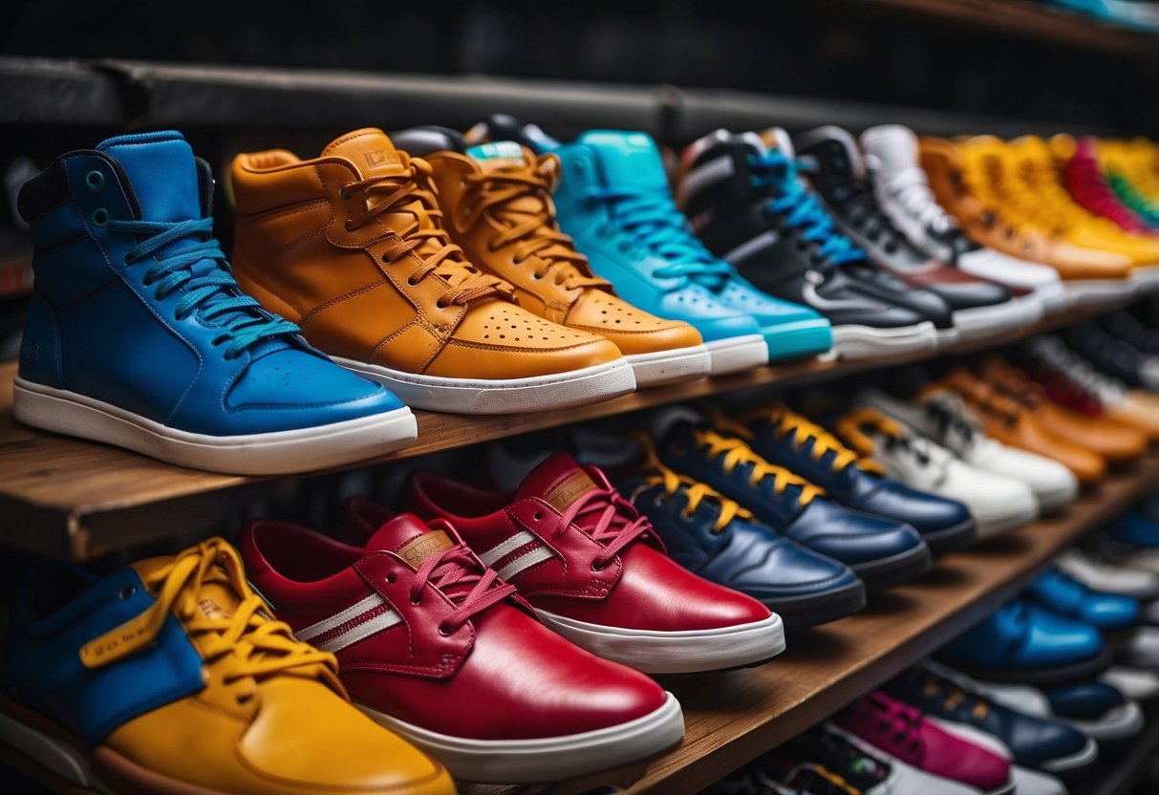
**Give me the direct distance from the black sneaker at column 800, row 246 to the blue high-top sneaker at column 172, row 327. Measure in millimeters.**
My estimate is 548 mm.

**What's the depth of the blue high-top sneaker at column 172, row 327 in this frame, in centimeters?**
Depth: 87.1 cm.

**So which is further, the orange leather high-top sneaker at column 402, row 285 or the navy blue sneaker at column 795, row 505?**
The navy blue sneaker is more distant.

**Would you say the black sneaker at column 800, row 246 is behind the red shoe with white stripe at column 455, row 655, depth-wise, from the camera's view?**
Yes

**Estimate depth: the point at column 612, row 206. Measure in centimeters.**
Around 113.1 cm.

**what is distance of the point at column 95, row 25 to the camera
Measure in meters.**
About 1.232 m from the camera.

